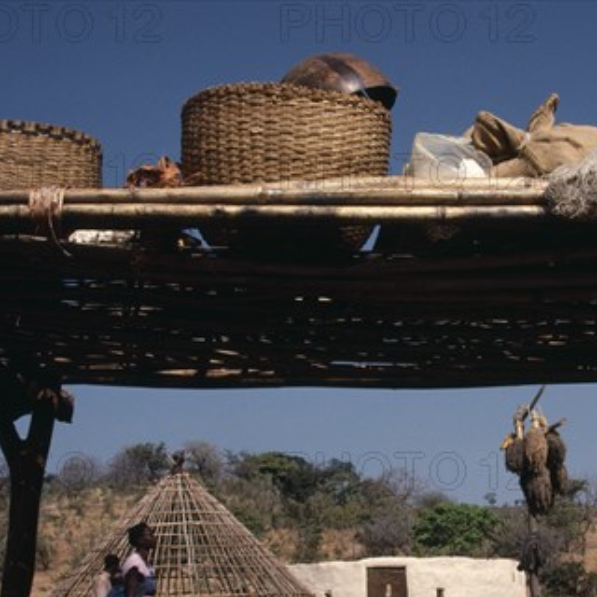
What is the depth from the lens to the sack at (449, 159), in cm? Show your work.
Edges: (408, 157), (492, 165)
True size across the line of sight ≈ 23.5 cm
Size in the image = √((492 − 408)² + (165 − 157)²) = 84 px
Focal length ≈ 1230 px
Depth = focal length × true size / size in the image = 1230 × 23.5 / 84 = 344.1 cm
